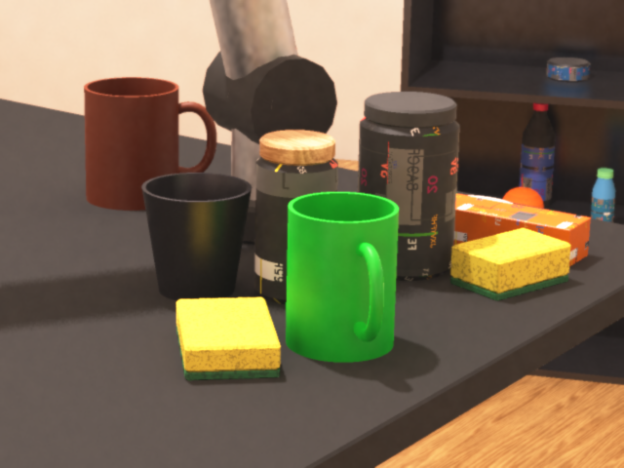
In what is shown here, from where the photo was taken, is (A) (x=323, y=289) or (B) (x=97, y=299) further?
(B) (x=97, y=299)

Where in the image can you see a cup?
(196, 232)

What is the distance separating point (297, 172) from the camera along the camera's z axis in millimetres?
1288

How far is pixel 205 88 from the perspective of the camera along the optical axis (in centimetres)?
150.3

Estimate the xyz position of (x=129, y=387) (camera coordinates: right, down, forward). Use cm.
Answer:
(-12.8, 10.7, 115.4)

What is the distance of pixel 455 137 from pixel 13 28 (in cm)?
383.5

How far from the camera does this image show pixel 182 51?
16.152ft

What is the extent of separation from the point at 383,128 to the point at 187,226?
18.6 cm

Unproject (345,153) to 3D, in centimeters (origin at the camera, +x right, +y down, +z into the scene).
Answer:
(10.0, -23.8, 489.9)

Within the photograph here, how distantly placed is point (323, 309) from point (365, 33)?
11.950ft

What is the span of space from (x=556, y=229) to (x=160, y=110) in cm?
39.2

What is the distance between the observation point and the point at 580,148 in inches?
135.05

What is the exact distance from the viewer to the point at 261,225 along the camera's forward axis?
1315 mm

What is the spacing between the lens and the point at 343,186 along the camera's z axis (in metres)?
1.669

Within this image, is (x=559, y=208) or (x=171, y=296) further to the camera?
(x=559, y=208)

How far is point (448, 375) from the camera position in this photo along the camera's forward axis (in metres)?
1.188

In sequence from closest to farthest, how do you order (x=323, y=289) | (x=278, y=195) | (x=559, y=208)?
(x=323, y=289) < (x=278, y=195) < (x=559, y=208)

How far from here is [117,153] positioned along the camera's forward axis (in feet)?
5.103
